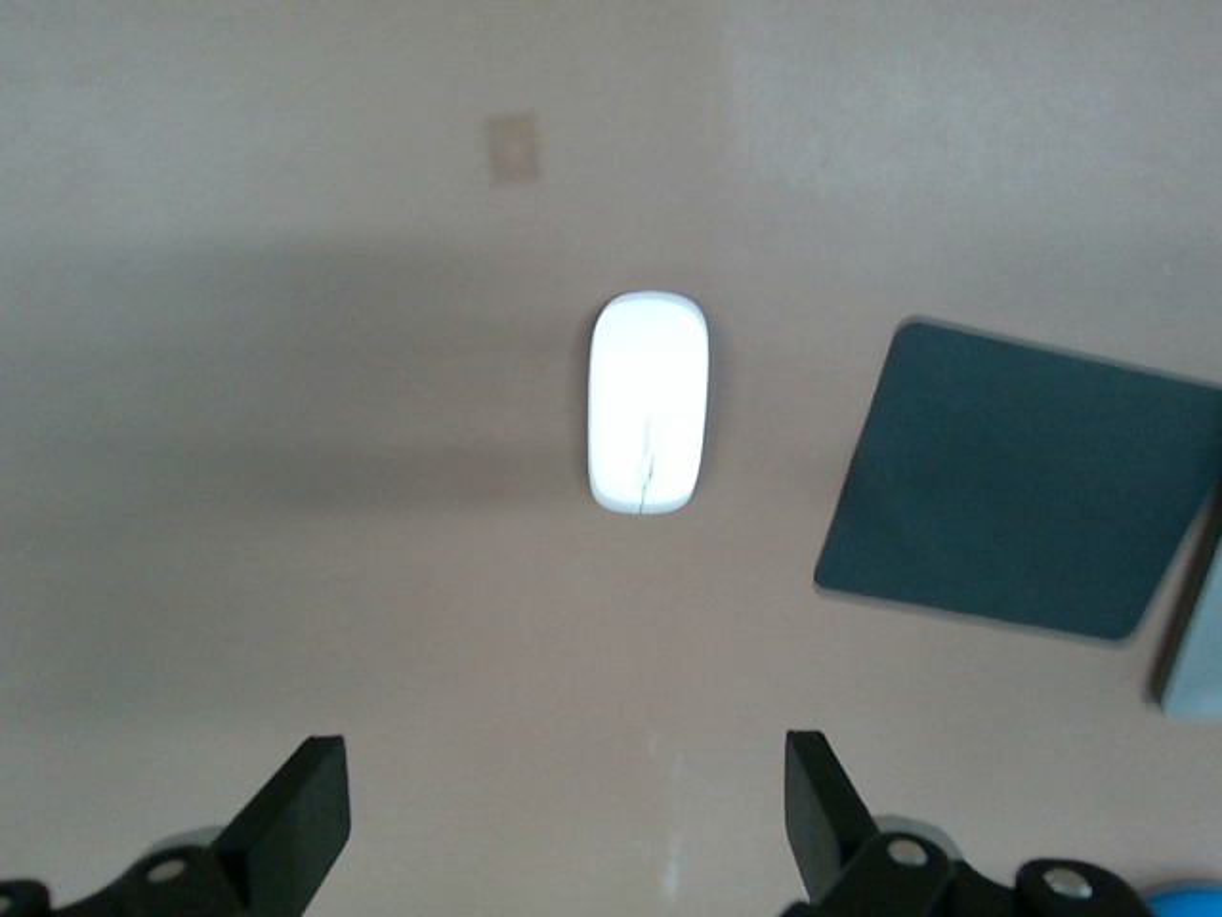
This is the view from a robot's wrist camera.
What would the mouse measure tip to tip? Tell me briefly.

The span of the mouse along its longest direction is 4.6 in.

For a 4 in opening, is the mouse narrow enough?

yes

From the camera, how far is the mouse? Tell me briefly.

The mouse sits 14.7 in from the camera.

